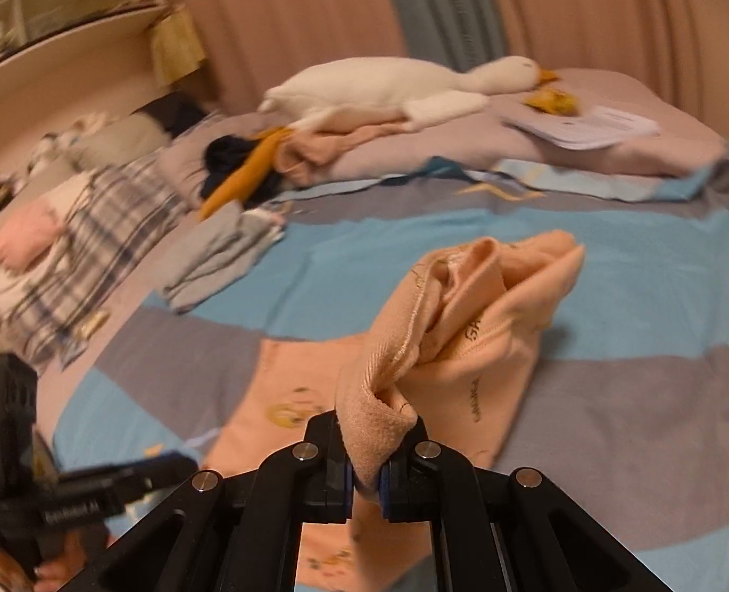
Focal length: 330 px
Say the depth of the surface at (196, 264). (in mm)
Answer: 497 mm
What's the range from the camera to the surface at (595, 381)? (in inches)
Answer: 8.3 in
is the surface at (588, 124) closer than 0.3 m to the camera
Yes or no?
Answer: No
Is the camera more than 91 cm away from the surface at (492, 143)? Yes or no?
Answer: No
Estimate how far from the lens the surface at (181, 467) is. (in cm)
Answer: 16.0 cm
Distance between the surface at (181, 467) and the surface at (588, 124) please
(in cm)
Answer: 80.8 cm
